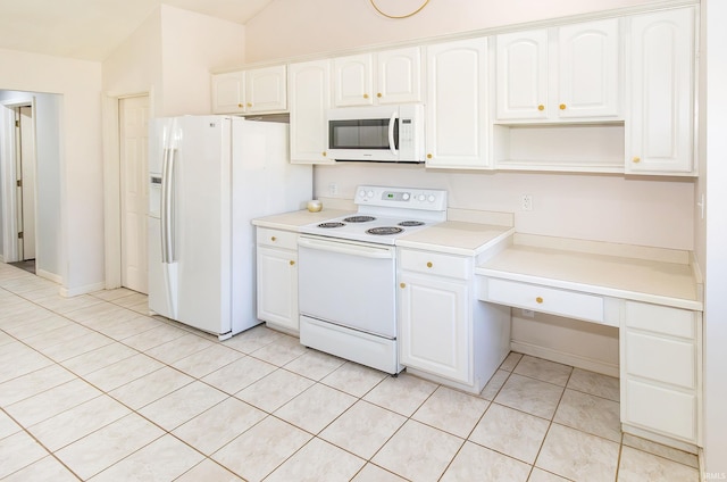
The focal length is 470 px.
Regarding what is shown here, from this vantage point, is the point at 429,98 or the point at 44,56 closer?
the point at 429,98

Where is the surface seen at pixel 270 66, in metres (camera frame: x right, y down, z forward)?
(-0.74, -1.40, 3.78)

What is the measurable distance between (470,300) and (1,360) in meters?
3.12

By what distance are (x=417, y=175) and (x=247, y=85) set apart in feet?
5.42

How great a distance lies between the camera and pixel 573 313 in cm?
235

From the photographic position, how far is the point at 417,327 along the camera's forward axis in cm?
282

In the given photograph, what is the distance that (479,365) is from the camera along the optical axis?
275cm

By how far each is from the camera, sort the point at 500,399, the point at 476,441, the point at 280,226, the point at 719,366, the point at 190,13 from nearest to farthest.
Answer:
the point at 719,366 → the point at 476,441 → the point at 500,399 → the point at 280,226 → the point at 190,13

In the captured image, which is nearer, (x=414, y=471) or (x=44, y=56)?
(x=414, y=471)

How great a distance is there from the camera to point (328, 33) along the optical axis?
392cm

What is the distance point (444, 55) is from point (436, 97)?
0.82 feet

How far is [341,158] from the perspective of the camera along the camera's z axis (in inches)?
133

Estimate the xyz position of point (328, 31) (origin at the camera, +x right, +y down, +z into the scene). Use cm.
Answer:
(-29, -174, 392)

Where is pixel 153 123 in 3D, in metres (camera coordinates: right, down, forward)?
(-1.63, -0.92, 3.68)

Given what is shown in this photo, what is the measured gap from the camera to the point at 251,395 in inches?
108

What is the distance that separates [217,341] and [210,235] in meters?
0.79

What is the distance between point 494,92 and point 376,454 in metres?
2.05

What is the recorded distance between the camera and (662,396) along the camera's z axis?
2143 millimetres

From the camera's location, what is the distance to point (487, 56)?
2738 millimetres

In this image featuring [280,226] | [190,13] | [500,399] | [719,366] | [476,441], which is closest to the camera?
[719,366]

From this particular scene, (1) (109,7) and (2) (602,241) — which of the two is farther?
(1) (109,7)

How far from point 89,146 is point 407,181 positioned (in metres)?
3.17

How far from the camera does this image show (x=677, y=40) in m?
2.21
